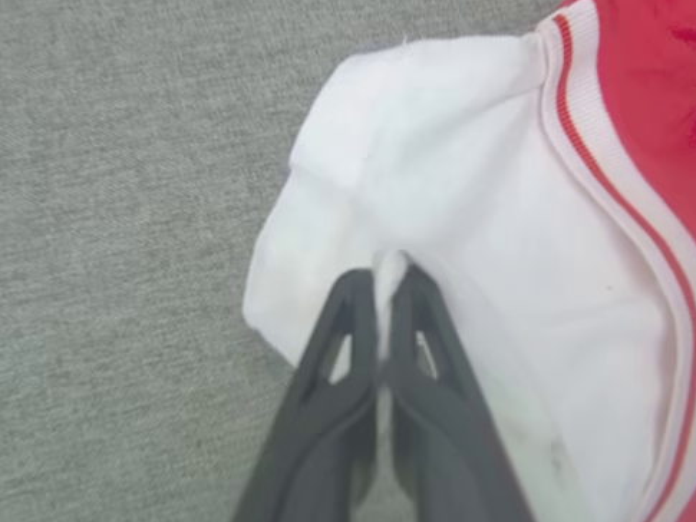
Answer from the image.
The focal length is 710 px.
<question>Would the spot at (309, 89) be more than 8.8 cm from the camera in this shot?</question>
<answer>yes</answer>
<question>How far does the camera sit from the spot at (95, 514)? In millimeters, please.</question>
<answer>146 mm</answer>
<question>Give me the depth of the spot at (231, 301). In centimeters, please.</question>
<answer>15.8 cm</answer>
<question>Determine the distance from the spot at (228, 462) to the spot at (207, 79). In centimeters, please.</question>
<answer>8.9 cm</answer>
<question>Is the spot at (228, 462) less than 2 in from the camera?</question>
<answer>no</answer>
